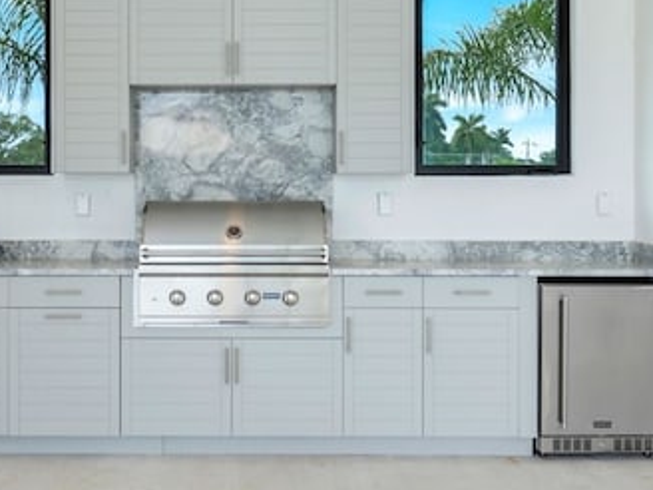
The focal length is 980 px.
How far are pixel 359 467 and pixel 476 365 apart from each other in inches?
26.4

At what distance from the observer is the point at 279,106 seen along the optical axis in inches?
186

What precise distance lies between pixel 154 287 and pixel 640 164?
237 centimetres

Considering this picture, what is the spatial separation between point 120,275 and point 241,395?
2.41 feet

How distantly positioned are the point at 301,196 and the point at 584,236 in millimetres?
1374

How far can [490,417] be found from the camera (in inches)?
171

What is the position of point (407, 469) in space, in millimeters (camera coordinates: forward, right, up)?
(4179, 330, -929)

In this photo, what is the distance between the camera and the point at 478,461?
14.2 ft

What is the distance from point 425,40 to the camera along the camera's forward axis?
187 inches

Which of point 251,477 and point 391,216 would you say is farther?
point 391,216

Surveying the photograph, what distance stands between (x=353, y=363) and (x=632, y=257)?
1503 mm

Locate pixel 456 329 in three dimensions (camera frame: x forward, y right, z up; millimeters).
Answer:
(4321, 557, -362)

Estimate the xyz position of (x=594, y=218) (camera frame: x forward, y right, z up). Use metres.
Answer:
(4.85, 1.28, 0.13)

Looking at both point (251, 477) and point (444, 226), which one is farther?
point (444, 226)

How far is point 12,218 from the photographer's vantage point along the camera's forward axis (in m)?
4.64

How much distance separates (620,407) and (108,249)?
2.41 metres

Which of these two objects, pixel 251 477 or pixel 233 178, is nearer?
pixel 251 477

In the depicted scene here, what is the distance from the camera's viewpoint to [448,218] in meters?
4.81

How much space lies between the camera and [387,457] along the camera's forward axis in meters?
4.34

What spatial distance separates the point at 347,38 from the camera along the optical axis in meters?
4.47

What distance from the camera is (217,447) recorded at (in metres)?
4.31
